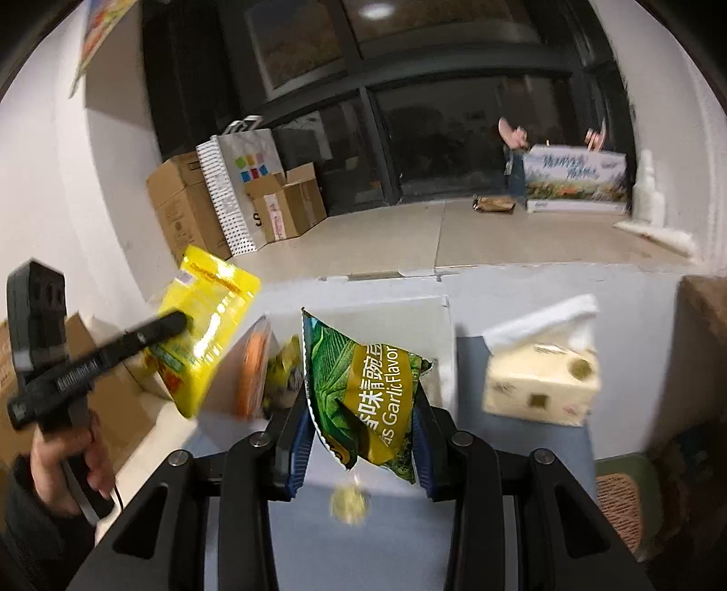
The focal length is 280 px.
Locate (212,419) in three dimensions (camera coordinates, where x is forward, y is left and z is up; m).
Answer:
(0.252, 0.155, -0.111)

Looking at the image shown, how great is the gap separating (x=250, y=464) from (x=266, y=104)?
112.2cm

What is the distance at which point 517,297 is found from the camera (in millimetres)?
363

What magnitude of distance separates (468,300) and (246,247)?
2.257 ft

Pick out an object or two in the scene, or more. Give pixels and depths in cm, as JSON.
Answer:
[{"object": "blue table", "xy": [409, 537], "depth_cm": 20.3}, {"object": "tissue box", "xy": [541, 387], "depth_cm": 23.7}, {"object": "paper bag", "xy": [246, 182], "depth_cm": 73.6}, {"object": "green garlic-flavor snack bag", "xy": [364, 387], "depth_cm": 9.8}, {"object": "small yellow wrapped candy", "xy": [349, 503], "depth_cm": 24.0}]

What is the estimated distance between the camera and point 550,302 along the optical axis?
346mm

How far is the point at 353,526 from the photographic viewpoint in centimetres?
22.5

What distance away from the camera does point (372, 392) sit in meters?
0.097

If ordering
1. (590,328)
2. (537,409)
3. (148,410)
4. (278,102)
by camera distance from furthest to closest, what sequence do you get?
(148,410)
(278,102)
(537,409)
(590,328)

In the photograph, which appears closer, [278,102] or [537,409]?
[537,409]

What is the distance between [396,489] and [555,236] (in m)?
0.468

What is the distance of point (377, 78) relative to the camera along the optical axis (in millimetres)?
628

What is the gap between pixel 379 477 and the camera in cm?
22.7

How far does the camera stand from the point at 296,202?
0.782 m

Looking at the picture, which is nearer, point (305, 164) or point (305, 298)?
point (305, 298)

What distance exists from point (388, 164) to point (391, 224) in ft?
1.001

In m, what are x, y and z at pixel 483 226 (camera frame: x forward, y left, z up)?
(0.504, -0.252, 0.177)

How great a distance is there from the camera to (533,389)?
244mm
